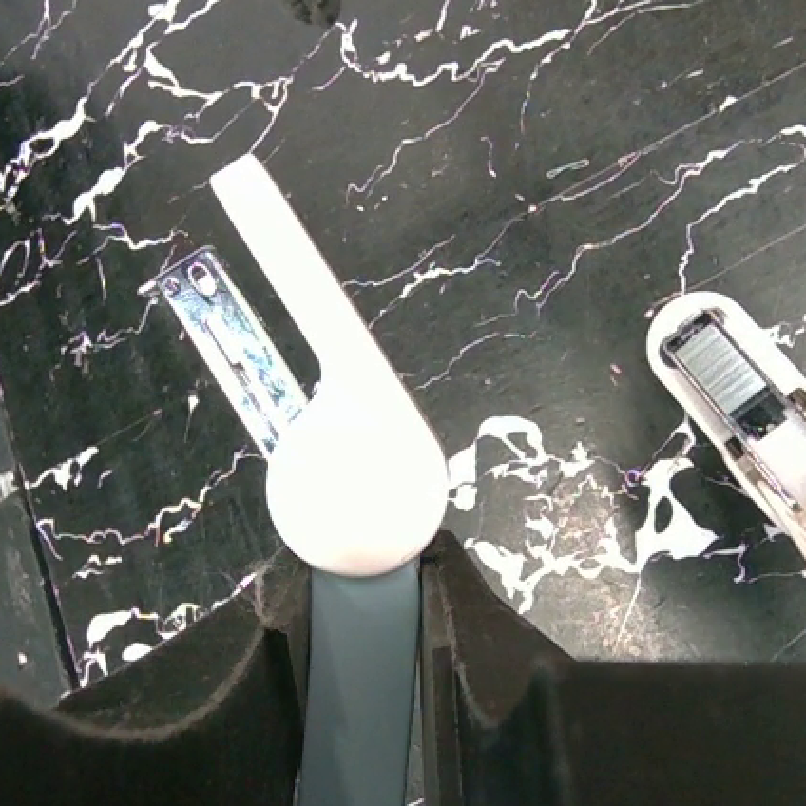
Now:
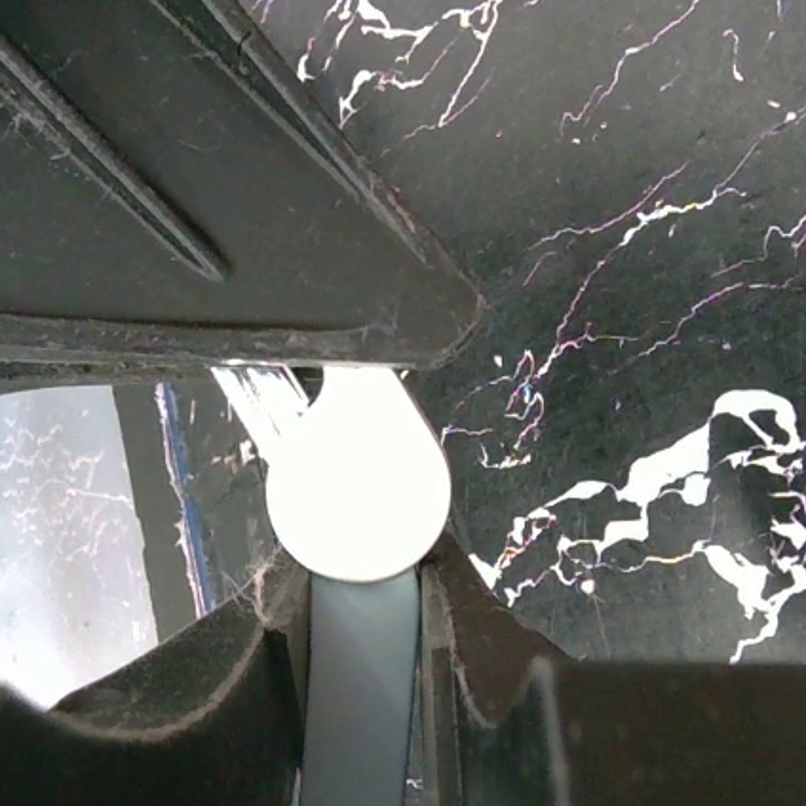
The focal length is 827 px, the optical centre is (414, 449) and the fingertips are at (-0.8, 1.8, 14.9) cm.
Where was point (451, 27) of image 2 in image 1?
[242, 96]
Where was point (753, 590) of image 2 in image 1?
[513, 574]
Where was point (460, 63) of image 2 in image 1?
[251, 129]
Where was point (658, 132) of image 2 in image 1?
[430, 208]
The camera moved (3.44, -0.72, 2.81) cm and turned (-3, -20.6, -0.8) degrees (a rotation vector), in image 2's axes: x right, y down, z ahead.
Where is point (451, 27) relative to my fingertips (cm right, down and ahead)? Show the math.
In image 1: (242, 96)
Lens distortion: small
With the camera's turn undone = (242, 96) rotated by (3, 20.6, 0.8) degrees = (548, 46)
Parallax in x = 548 − 451 = 97 px
Pixels from centre = 548 − 414 = 134 px
Depth = (focal length × move right − pixels from centre × move ahead) / parallax = (827 × 3.44 − 134 × 2.81) / 97 = (2844.88 − 376.54) / 97 = 2468.34 / 97 = 25.4 cm
Right of the camera ≈ 1.2 cm
Down from the camera ≈ -13.1 cm
From the fingertips = (right, down, depth) − fingertips = (1.2, -13.1, 25.4) − (-0.8, 1.8, 14.9) = (2.0, -14.9, 10.5) cm
Between the fingers? no
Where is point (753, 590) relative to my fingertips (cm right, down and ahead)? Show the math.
In image 1: (513, 574)
Lens distortion: small
With the camera's turn undone = (513, 574) rotated by (3, 20.6, 0.8) degrees = (839, 545)
Parallax in x = 839 − 753 = 86 px
Pixels from centre = 839 − 414 = 425 px
Depth = (focal length × move right − pixels from centre × move ahead) / parallax = (827 × 3.44 − 425 × 2.81) / 86 = (2844.88 − 1194.25) / 86 = 1650.63 / 86 = 19.2 cm
Right of the camera = (x − centre x) × depth / focal length = (753 − 414) × 19.2 / 827 = 7.9 cm
Down from the camera = (y − centre y) × depth / focal length = (590 − 449) × 19.2 / 827 = 3.3 cm
From the fingertips = (right, down, depth) − fingertips = (7.9, 3.3, 19.2) − (-0.8, 1.8, 14.9) = (8.7, 1.5, 4.3) cm
Between the fingers? no
